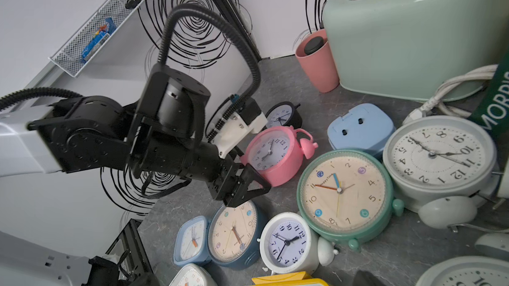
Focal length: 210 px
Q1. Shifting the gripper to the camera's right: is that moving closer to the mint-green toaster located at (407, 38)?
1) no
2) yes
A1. 2)

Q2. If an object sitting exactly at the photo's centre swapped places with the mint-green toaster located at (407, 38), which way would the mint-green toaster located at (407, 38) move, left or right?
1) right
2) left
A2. 2)

